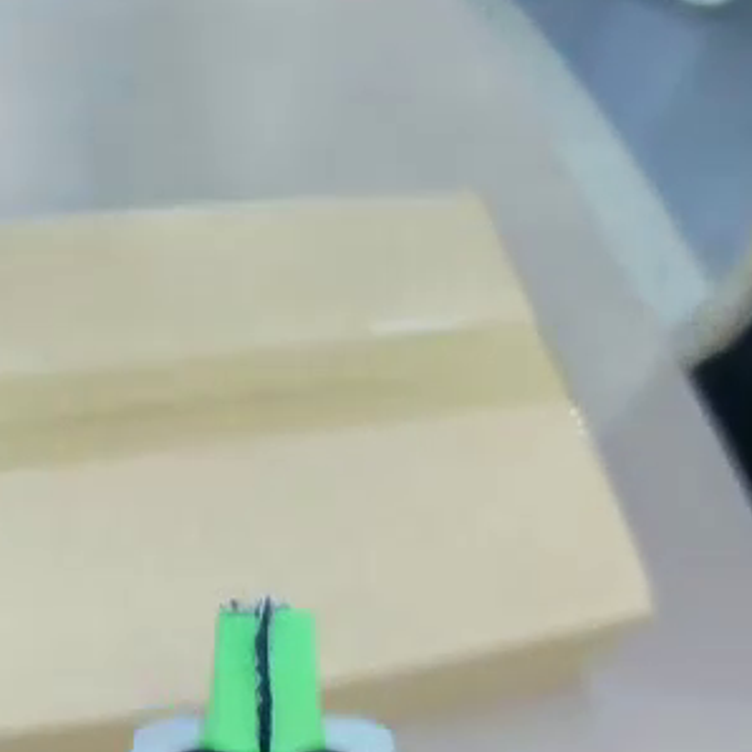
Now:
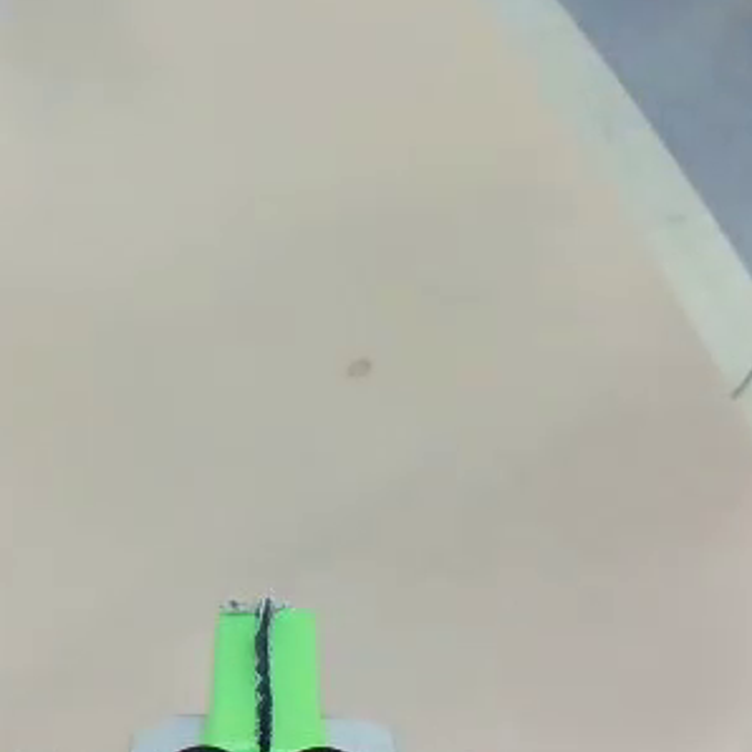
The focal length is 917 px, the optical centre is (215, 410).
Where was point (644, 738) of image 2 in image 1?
out of view
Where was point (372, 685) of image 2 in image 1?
out of view
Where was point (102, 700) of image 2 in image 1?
out of view
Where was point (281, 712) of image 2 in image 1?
on the gripper
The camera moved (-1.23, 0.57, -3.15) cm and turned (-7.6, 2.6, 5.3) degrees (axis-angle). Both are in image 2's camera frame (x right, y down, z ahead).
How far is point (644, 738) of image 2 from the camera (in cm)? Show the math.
In image 1: out of view, so can't triangulate
Estimated depth ≈ 43.4 cm
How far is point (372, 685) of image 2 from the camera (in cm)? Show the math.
In image 1: out of view, so can't triangulate
Estimated depth ≈ 44.1 cm
